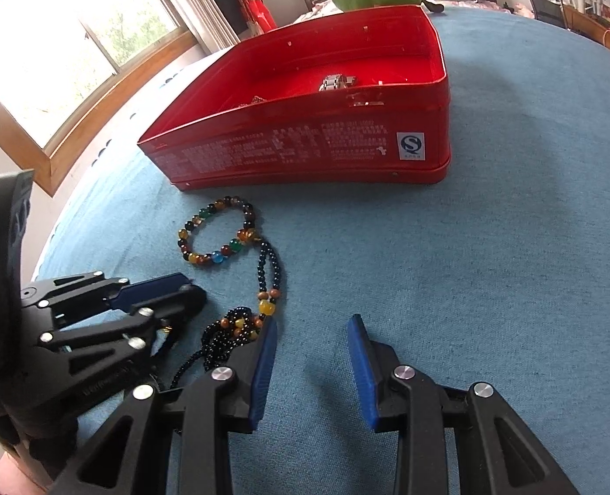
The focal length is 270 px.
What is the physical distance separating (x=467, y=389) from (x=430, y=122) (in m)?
0.128

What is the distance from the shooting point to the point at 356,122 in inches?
4.99

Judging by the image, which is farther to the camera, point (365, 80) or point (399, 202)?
point (365, 80)

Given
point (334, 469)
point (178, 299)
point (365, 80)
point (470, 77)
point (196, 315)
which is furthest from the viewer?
point (365, 80)

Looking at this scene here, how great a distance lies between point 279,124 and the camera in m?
0.142

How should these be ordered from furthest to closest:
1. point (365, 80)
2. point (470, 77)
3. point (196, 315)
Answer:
1. point (365, 80)
2. point (470, 77)
3. point (196, 315)

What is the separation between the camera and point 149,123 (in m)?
0.452

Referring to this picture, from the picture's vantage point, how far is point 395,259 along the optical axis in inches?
5.29

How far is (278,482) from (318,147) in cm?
18.6

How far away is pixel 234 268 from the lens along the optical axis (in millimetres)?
169

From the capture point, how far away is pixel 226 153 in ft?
0.581

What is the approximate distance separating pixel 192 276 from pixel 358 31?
31.8 cm

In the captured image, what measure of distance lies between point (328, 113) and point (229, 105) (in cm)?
23.2

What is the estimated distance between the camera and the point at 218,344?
0.461 ft

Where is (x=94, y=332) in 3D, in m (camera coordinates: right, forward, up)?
(-0.095, 0.089, -0.037)

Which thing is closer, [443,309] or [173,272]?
[443,309]

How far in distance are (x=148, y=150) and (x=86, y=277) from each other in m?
0.121

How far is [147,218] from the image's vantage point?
0.242 meters

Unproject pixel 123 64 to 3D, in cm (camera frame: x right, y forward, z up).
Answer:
(-112.6, 106.5, 113.3)

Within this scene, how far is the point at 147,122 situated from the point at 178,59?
4.753 feet

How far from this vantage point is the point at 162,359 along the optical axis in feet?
0.504

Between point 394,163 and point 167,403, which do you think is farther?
point 394,163

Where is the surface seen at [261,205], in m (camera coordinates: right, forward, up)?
(-0.031, 0.188, 0.030)
